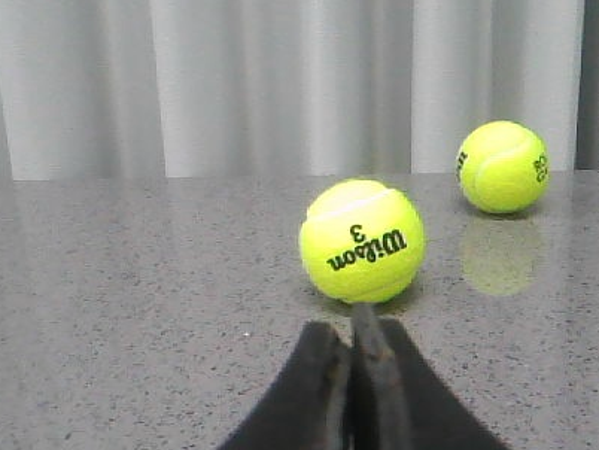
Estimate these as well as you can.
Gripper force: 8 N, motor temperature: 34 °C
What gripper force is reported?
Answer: The reported gripper force is 8 N.
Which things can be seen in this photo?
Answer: Two tennis balls, a speckled grey surface, a pale folded backdrop and a dark gripper.
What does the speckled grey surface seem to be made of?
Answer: Polished stone, possibly granite
Is the spot at pixel column 423, row 431 set back farther from the camera than the spot at pixel column 483, row 112?
Answer: no
I want the one farther from the camera, the spot at pixel column 480, row 414 or the yellow-green Wilson ball @ column 361, row 240. Reply in plain English.
Answer: The yellow-green Wilson ball @ column 361, row 240, by depth.
If you measured straight from the spot at pixel column 455, row 438 to the yellow-green Wilson ball @ column 361, row 240 with a ruler, what would you get, in centimeters? Reply in plain English.
Answer: That's roughly 29.5 cm.
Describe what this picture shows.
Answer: Two bright yellow-green tennis balls sit on a speckled grey surface in front of a pale curtain-like backdrop, with dark gripper fingers at the bottom edge.
